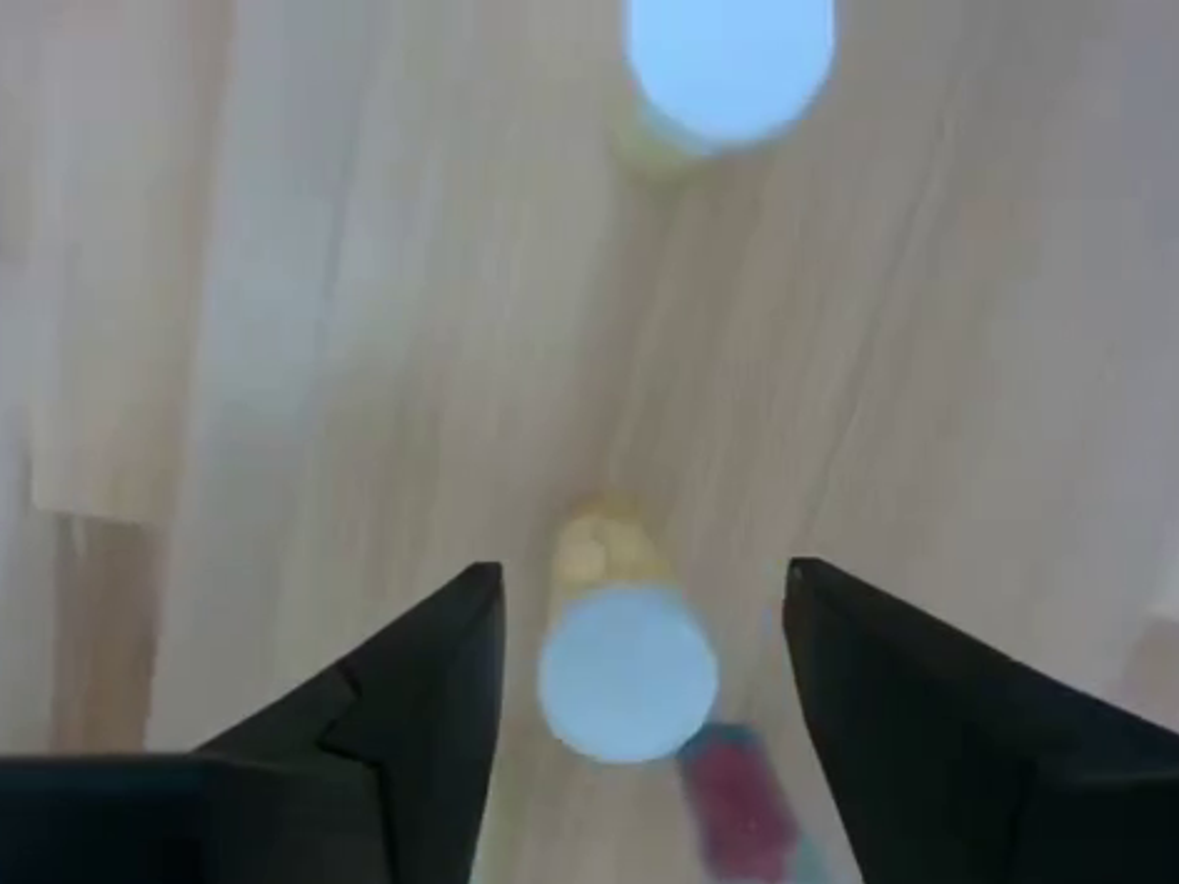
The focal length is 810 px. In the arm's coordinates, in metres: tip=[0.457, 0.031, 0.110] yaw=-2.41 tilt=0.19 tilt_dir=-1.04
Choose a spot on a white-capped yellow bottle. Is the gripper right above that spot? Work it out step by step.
White-capped yellow bottle: pixel (623, 655)
Spot straight below the gripper: (639, 584)
Offset right in the picture ~ -0.002 m
Offset up in the picture ~ -0.010 m
Picture right, in the arm's axes = (cos(yaw), sin(yaw)) = (cos(-2.41), sin(-2.41)) = (-0.744, -0.668)
Picture up, in the arm's axes = (-sin(yaw), cos(yaw)) = (0.668, -0.744)
Move = offset right * picture right + offset up * picture up = -0.002 * (-0.744, -0.668) + (-0.010) * (0.668, -0.744) = (-0.005, 0.009) m
Target = tip + move = (0.457, 0.031) + (-0.005, 0.009) = (0.452, 0.040) m
Length of the move = sqrt((-0.005)**2 + 0.009**2) = 0.010 m
Lined up (within 0.02 m)? 0.010 < 0.02, so yes
